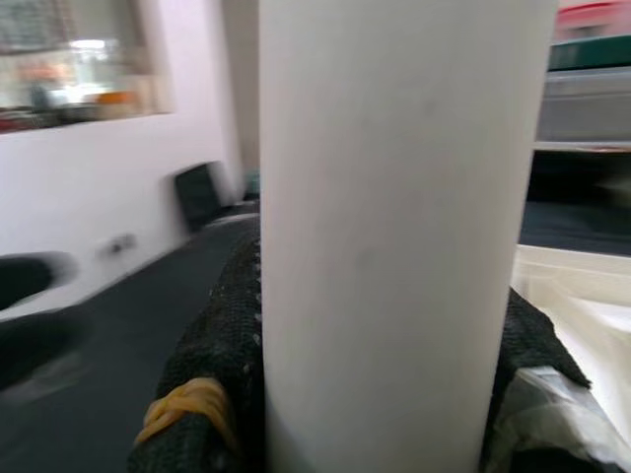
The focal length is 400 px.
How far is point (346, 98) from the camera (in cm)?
5.3
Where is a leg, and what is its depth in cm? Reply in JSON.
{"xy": [394, 227], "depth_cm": 5.3}
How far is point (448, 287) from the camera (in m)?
0.06
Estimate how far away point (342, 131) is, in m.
0.05
